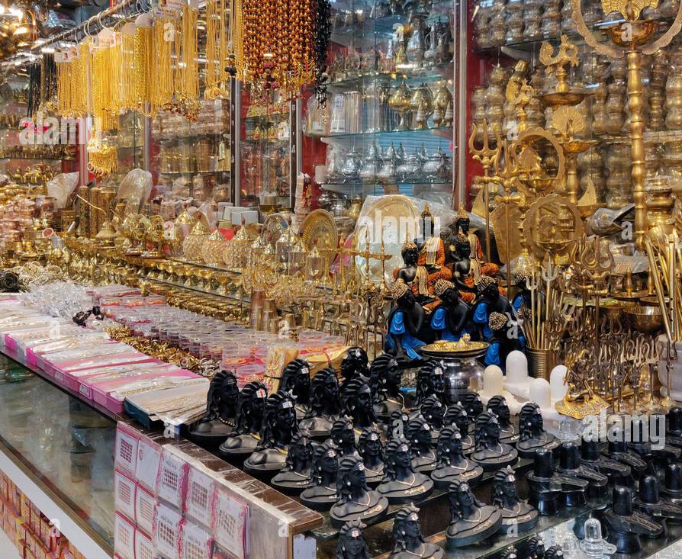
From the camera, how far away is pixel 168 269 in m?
3.64

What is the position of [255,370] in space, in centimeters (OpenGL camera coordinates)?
(-22, -24, -205)

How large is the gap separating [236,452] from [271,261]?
1.48 meters

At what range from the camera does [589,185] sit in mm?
3103

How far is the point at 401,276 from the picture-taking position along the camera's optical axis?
2226 mm

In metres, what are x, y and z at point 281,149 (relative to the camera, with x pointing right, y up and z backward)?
(-0.37, 0.80, -4.82)

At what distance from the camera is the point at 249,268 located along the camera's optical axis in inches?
108

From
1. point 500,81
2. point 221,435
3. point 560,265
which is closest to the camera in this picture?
point 221,435

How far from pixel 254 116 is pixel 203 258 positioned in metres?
1.86

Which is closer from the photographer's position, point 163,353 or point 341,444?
point 341,444

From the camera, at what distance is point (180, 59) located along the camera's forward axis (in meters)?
4.35

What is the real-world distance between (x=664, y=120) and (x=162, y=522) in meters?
2.38

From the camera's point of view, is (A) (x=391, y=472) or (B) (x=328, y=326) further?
(B) (x=328, y=326)

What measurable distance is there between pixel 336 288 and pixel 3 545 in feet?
4.39

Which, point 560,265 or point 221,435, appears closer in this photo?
point 221,435

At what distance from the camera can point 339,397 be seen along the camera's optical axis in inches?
66.1

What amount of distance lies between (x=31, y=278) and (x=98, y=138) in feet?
7.99

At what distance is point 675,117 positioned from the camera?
2849 mm

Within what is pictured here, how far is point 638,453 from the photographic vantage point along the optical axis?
157cm

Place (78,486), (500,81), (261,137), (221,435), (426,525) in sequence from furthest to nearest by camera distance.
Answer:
(261,137) > (500,81) > (78,486) > (221,435) > (426,525)

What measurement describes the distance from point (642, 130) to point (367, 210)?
1180 mm

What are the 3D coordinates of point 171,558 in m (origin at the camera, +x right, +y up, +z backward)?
(-0.31, -0.51, -1.46)

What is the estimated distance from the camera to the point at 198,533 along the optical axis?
4.51 feet
